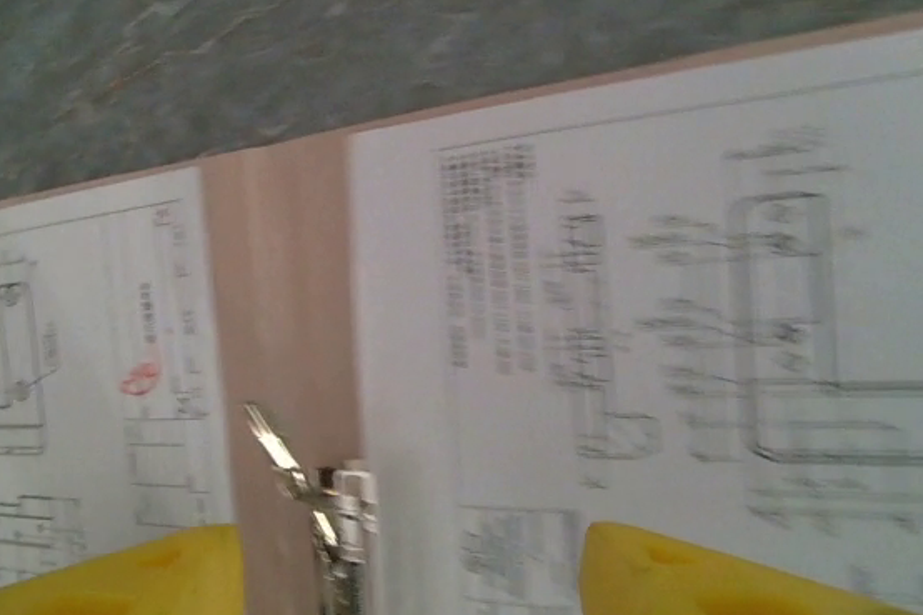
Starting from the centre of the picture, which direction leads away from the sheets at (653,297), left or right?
left

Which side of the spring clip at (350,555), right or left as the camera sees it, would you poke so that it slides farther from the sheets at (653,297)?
right

